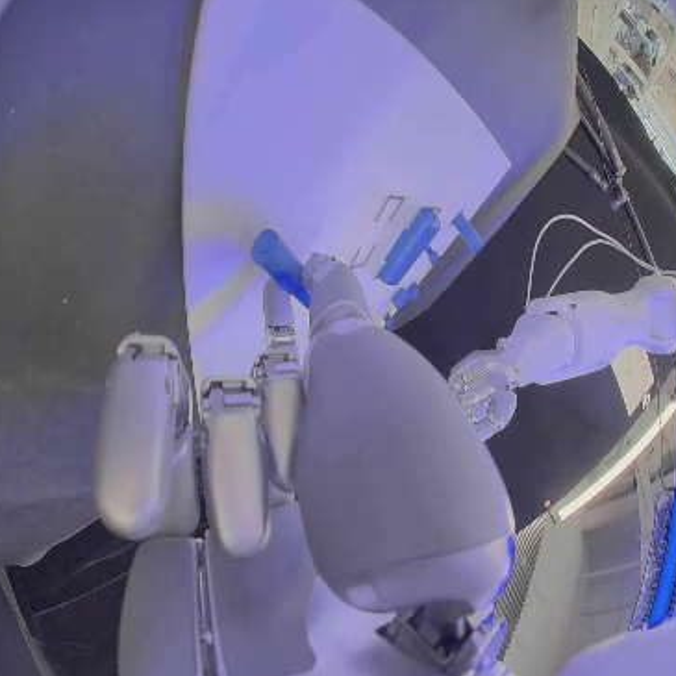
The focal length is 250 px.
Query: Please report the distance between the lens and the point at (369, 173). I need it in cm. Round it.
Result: 13 centimetres
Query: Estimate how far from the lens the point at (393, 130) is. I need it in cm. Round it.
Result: 11 centimetres
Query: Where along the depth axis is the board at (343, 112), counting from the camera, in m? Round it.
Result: 0.09 metres
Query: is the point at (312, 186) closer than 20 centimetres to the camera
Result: yes
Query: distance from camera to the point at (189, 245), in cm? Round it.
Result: 9 centimetres
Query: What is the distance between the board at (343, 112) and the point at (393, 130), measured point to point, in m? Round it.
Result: 0.04 metres
